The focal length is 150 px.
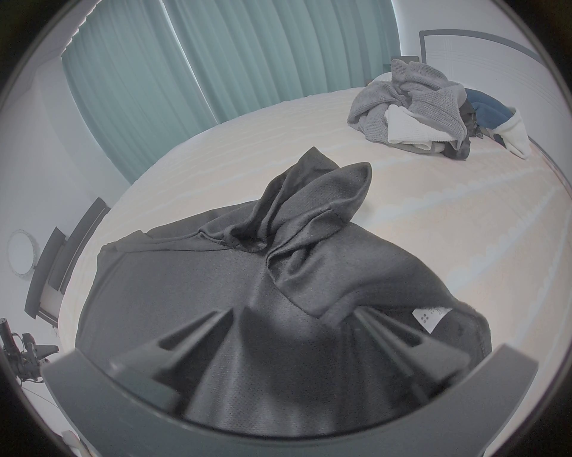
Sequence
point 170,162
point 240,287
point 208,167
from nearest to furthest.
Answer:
point 240,287 → point 208,167 → point 170,162

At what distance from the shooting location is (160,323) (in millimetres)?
105

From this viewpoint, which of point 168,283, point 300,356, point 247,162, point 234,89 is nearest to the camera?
point 300,356

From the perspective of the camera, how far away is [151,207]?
0.296m

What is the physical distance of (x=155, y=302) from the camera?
0.121 metres

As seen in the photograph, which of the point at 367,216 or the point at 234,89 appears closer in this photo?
the point at 367,216

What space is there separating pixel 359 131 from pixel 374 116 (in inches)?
1.81

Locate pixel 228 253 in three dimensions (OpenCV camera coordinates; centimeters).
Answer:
(-5.1, 2.3, 13.4)

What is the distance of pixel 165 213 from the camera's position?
244 millimetres

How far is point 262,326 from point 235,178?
0.217 meters

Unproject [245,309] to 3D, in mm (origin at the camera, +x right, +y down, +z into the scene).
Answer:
(-29, 57, 100)

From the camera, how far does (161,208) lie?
0.267 metres

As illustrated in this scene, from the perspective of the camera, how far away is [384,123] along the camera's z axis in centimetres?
18.6

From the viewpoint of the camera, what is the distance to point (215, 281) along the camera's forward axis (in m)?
0.120

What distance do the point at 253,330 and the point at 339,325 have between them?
5.5 cm

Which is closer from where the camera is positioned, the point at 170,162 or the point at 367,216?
the point at 367,216

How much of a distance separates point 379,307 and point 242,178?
0.233 meters

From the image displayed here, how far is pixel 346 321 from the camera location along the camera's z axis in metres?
0.077

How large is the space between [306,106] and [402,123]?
0.521 metres

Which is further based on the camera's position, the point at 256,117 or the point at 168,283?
the point at 256,117

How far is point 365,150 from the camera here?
0.196 metres

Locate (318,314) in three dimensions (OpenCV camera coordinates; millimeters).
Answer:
(19, 50, 82)

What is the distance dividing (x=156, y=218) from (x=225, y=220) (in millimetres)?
211
